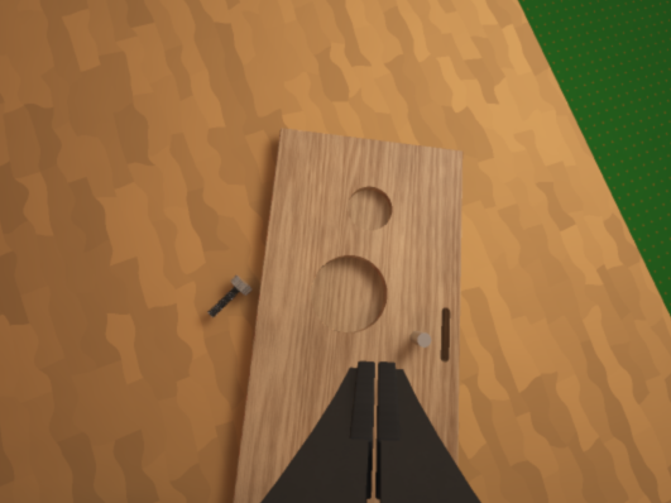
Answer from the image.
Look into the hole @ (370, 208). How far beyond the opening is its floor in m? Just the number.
0.007
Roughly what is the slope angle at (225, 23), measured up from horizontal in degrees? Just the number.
0
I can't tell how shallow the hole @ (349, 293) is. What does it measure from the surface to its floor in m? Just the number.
0.009
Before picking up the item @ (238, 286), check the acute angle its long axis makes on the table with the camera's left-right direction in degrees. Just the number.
46
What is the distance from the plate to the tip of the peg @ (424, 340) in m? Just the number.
0.016
